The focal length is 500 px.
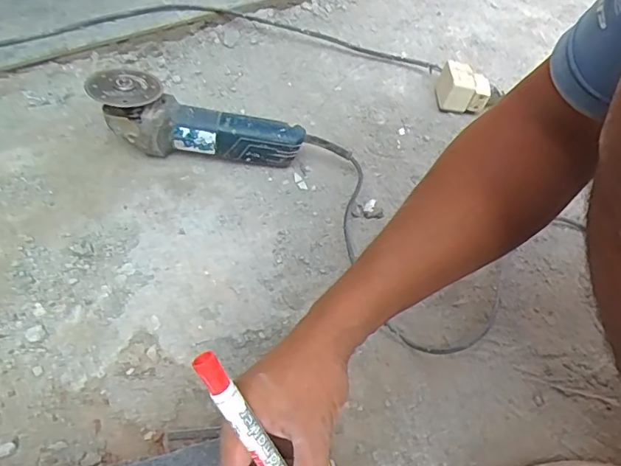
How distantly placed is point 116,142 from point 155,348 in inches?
13.74

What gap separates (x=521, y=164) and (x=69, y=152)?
632 mm

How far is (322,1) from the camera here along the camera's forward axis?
1.01 m

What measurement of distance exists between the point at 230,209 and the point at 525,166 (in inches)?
15.94

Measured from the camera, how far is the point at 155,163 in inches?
28.09

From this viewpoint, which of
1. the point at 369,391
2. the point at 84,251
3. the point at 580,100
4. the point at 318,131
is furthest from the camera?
the point at 318,131

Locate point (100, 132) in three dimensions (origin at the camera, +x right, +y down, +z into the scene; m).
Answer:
(-0.318, -0.152, 0.759)

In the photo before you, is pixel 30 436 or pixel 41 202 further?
pixel 41 202

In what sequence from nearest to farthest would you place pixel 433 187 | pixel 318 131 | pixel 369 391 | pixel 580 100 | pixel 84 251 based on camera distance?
pixel 580 100 → pixel 433 187 → pixel 369 391 → pixel 84 251 → pixel 318 131

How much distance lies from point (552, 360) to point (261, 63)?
67.1 centimetres

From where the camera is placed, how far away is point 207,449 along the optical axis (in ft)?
1.29

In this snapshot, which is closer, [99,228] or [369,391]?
[369,391]

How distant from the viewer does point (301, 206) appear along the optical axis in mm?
684

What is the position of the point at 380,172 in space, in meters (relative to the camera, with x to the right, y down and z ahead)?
(0.105, -0.089, 0.744)

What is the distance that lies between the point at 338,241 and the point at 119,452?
1.108ft

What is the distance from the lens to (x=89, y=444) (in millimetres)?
474

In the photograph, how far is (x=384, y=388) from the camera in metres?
0.52

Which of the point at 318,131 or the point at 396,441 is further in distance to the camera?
the point at 318,131

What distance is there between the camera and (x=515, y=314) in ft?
1.95

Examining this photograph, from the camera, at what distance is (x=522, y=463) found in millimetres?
474

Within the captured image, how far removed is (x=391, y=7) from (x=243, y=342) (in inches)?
30.67

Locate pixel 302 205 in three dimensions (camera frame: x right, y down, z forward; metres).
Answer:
(-0.012, -0.038, 0.687)

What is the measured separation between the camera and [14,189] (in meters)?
0.67
